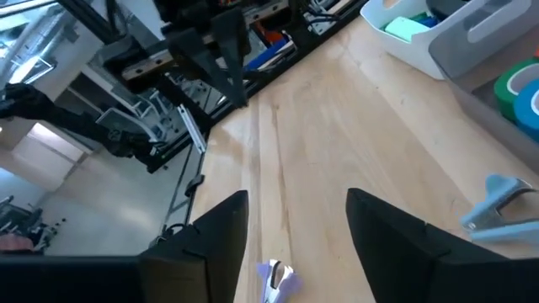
the white bin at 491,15 vert. offset from the tool axis, wrist cam (inches; count down as positive): -3.5
lateral correction for the blue tape at 526,114 (inches; use signs: + is right): 7.1
the white bin horizontal side vs hand: right
forward distance from fingertips along the gripper's axis to the white bin (inches): 8.0
the blue tape at 526,114 forward offset from the jaw tips along the gripper's axis (inches): 4.0
